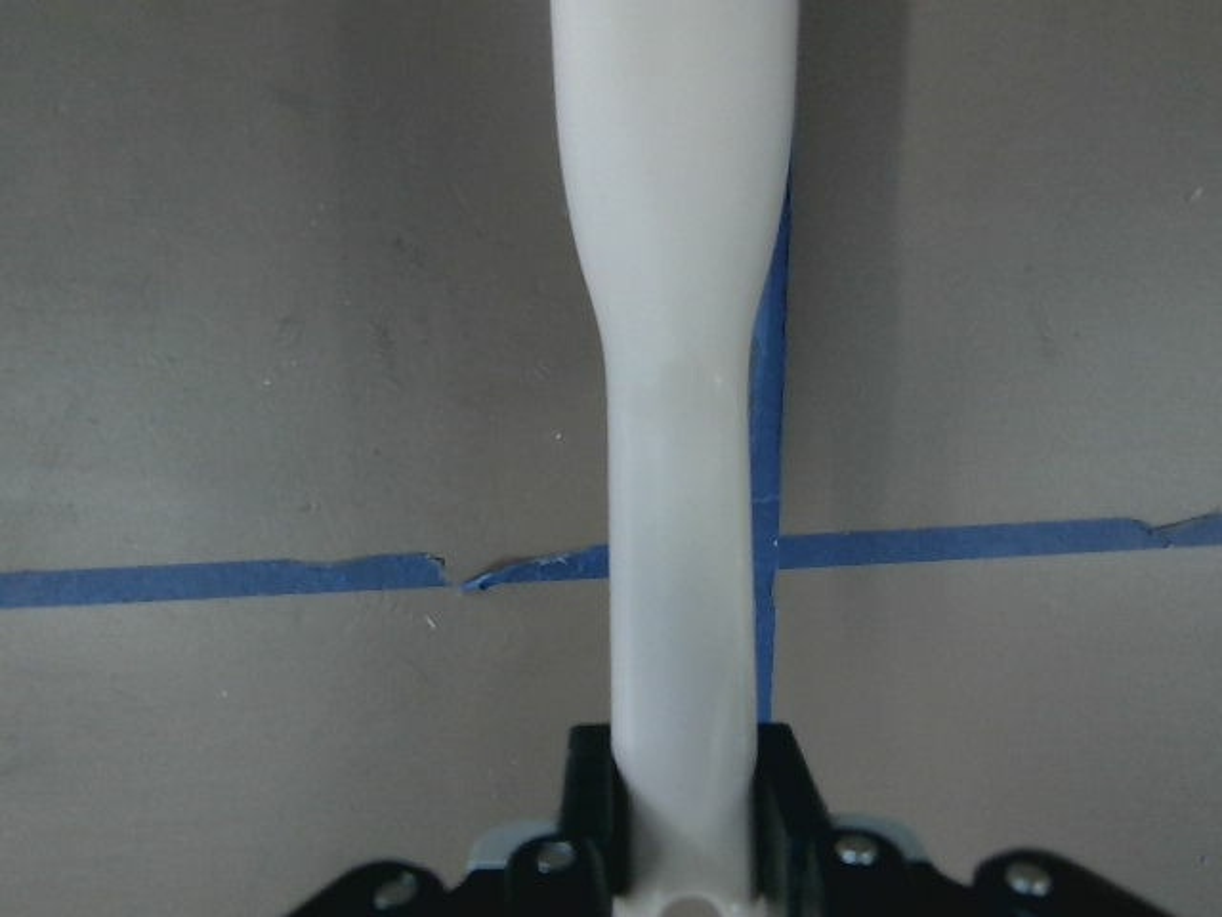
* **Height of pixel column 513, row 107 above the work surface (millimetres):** 0
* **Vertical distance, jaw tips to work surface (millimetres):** 79
